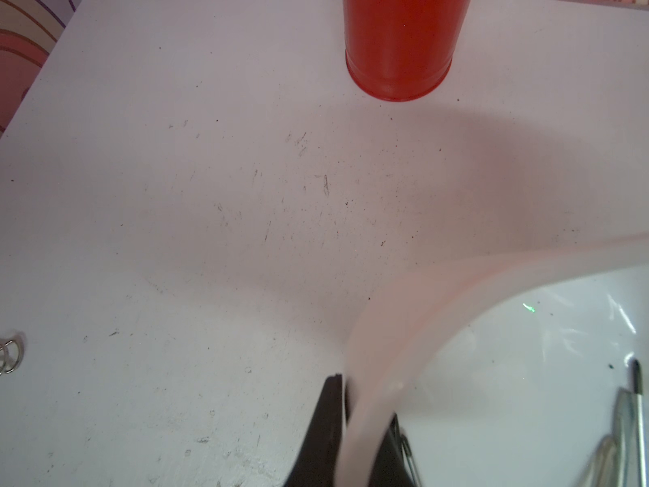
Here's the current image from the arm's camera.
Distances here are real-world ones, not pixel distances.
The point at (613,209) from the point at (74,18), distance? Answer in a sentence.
Measured point to point, the point at (613,209) and the point at (74,18) are 20.3 inches apart.
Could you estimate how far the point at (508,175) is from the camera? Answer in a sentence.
From the lens, the point at (508,175) is about 7.7 inches away.
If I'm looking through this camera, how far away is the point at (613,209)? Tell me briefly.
The point at (613,209) is at a depth of 7.0 inches.
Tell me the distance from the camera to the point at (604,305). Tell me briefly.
The point at (604,305) is at a depth of 6.1 inches.
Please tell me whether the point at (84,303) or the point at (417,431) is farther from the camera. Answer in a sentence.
Of the point at (84,303) and the point at (417,431), the one farther from the camera is the point at (84,303).
